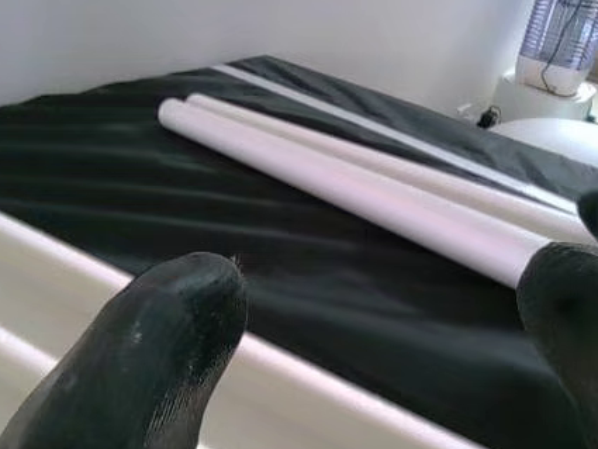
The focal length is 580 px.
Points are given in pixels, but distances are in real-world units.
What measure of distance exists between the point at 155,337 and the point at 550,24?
57.76 inches

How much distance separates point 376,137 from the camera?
58.6 centimetres

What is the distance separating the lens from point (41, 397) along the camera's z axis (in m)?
0.06

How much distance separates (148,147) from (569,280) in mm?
450

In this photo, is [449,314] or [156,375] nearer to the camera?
[156,375]

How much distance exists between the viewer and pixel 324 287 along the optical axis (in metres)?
0.35

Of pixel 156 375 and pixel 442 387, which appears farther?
pixel 442 387

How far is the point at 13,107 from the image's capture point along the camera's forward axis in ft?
1.72

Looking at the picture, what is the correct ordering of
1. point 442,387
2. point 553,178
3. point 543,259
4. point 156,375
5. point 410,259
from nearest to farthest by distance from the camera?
point 156,375
point 543,259
point 442,387
point 410,259
point 553,178

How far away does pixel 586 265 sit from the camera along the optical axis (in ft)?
0.27

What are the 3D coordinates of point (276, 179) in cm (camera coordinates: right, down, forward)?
(-1.8, -3.6, 46.7)

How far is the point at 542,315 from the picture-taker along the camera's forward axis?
8.9 centimetres

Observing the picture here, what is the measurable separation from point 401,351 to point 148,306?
0.25 m

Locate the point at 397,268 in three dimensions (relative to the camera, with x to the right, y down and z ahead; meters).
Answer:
(0.066, 0.030, 0.379)

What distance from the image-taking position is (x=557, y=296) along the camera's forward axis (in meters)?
0.08

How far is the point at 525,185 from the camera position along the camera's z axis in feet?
1.73

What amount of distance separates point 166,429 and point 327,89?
673mm

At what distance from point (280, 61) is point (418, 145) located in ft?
0.92

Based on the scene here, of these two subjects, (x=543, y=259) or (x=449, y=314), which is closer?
(x=543, y=259)

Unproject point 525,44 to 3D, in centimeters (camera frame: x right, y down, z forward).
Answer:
(55.3, -44.0, 137.4)

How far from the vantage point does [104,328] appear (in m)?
0.07

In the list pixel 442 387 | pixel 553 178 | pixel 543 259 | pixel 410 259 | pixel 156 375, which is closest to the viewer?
pixel 156 375

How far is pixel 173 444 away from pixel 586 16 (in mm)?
1449
